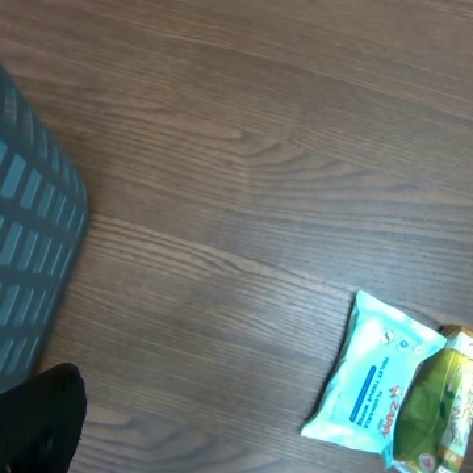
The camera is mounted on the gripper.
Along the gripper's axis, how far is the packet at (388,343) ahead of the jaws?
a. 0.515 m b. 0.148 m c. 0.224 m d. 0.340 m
c. 0.224 m
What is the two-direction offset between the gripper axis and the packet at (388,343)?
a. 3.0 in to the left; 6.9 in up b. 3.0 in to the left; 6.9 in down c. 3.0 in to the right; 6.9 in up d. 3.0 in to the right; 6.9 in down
d. 3.0 in to the right; 6.9 in down
